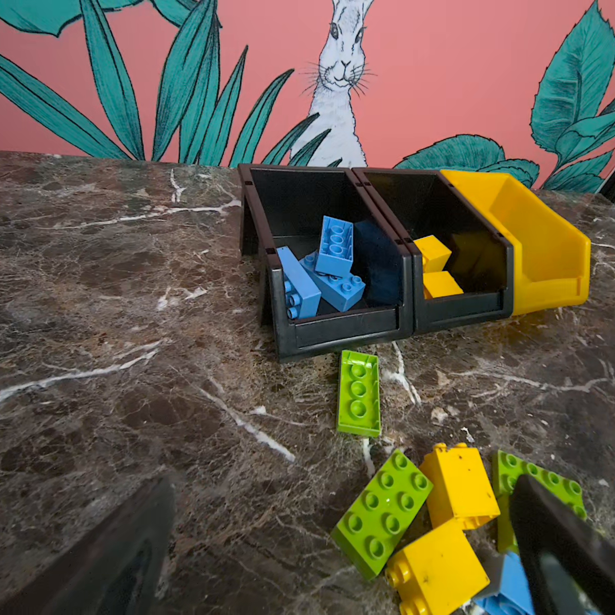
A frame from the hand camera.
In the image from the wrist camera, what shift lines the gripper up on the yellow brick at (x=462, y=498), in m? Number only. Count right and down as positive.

0.078, 0.111

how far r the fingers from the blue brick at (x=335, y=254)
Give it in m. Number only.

0.247

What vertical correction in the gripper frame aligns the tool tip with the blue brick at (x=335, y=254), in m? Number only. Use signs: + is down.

0.025

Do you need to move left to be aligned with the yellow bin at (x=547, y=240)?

No.

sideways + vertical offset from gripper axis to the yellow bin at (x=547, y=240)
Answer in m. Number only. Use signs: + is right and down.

0.262, 0.043

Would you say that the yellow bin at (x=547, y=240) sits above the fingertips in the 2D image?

Yes.

